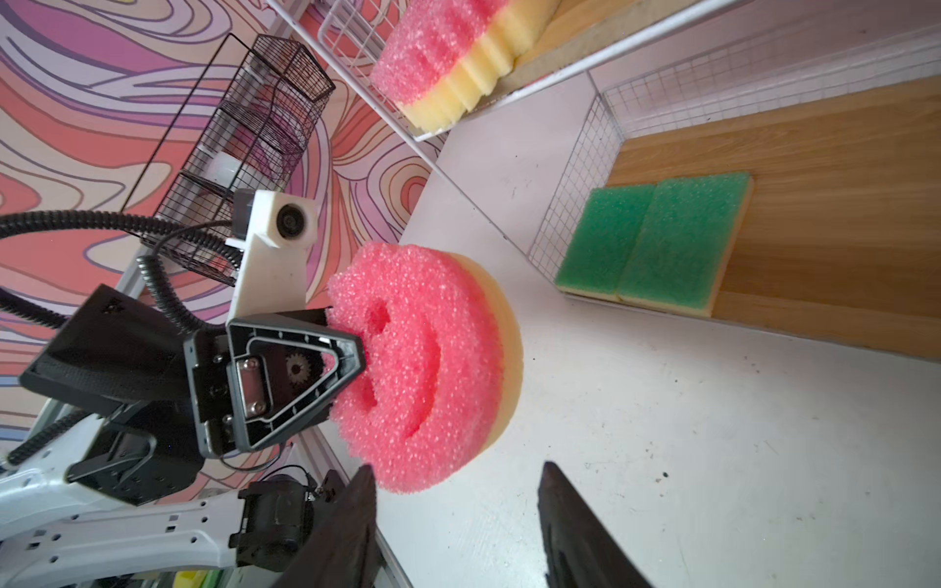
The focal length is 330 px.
How far should the fingers shift up or down, in the wrist frame, to be in line with the pink smiley sponge @ 456,43?
1: up: 11.4 cm
2: down: 11.4 cm
1
Is the pink smiley sponge @ 456,43 beyond where the jaws end up after a 7 cm advance along their pointing direction?
1: No
2: Yes
2
What's the straight-line gap from fingertip to the overhanging pink sponge @ 413,413?
1: 4.7 cm
2: 18.2 cm
3: 7.4 cm
4: 11.6 cm
1
